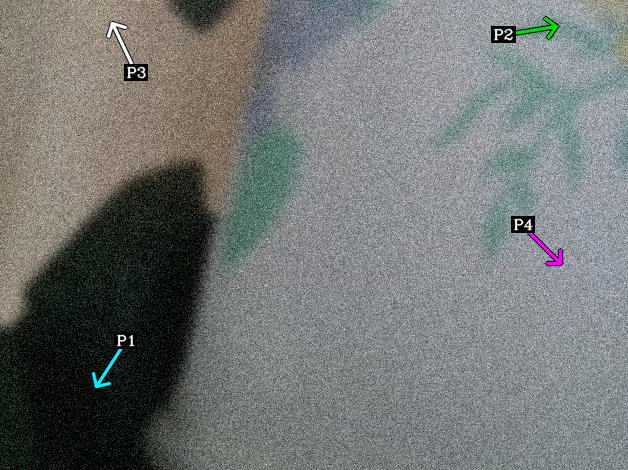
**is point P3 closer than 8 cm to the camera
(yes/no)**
No.

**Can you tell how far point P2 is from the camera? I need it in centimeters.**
5.1

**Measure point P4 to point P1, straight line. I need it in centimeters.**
3.9

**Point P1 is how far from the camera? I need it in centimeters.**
6.0

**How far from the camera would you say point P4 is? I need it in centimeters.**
4.6

